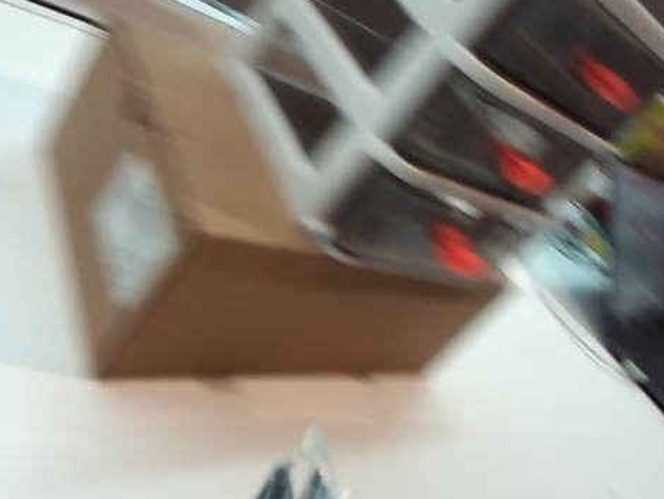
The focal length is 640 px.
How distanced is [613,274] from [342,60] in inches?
20.03

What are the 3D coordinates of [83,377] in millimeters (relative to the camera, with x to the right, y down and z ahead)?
(-105, 54, 283)

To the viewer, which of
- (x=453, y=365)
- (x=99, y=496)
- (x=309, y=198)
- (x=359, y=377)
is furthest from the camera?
(x=453, y=365)

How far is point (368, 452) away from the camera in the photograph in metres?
0.350

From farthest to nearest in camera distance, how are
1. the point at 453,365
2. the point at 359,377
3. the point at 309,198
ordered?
the point at 453,365
the point at 359,377
the point at 309,198

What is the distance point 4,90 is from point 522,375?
0.421m

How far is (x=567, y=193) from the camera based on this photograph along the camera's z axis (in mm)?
359

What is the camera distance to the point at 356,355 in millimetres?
385

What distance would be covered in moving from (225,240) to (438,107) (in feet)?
0.344

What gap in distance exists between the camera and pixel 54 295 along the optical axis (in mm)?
306

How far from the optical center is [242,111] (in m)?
0.353

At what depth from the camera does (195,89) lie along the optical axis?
0.340 metres

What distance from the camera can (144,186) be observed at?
0.285 meters

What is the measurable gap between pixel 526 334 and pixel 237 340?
35.5 cm

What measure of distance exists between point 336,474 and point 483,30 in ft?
0.720

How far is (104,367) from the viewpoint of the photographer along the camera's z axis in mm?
281

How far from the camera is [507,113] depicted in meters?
0.287

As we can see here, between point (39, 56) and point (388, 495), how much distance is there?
0.362m

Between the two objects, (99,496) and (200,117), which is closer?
(99,496)

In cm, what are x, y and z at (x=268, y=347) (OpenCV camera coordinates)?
(-3.2, 4.9, 33.0)

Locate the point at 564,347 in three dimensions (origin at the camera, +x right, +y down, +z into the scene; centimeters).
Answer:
(22.5, 9.4, 62.0)
